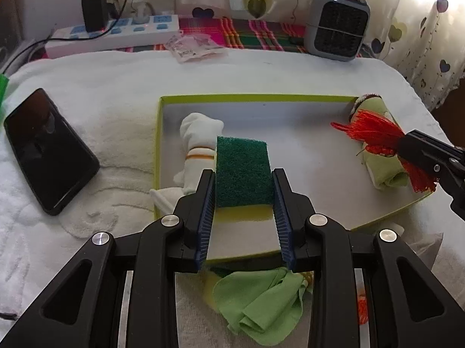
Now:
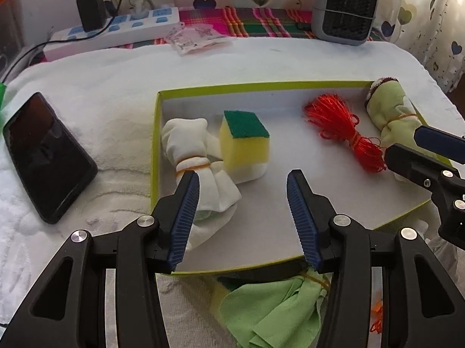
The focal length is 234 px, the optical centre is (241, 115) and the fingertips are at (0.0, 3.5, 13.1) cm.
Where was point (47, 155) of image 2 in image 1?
[40, 149]
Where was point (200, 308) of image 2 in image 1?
[193, 296]
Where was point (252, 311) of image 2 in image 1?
[242, 295]
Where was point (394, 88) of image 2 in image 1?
[377, 104]
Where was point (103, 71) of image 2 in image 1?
[104, 72]
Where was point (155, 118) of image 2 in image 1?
[157, 120]
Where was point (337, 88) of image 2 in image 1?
[324, 102]
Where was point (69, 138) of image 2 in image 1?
[73, 134]
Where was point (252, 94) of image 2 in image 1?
[246, 104]
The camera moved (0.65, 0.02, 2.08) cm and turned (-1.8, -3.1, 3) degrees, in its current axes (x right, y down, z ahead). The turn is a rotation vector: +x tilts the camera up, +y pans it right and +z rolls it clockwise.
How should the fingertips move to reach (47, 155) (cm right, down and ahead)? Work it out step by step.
Same point in image 1: (40, 149)
Lens distortion: too large to triangulate
Depth: about 16.1 cm
Right of the camera: about -18.4 cm
Down from the camera: about 3.7 cm
From the fingertips = (right, down, depth) - fingertips = (-18.4, 3.7, 16.1) - (0.0, 3.5, 13.1) = (-18.4, 0.2, 3.0) cm
Between the fingers? no
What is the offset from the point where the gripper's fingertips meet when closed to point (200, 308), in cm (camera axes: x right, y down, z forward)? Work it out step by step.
Same point in image 1: (193, 296)
Lens distortion: too large to triangulate
Depth: about 11.5 cm
Right of the camera: about -2.8 cm
Down from the camera: about 12.9 cm
From the fingertips = (right, down, depth) - fingertips = (-2.8, 12.9, 11.5) - (0.0, 3.5, 13.1) = (-2.8, 9.4, -1.6) cm
Between the fingers? no
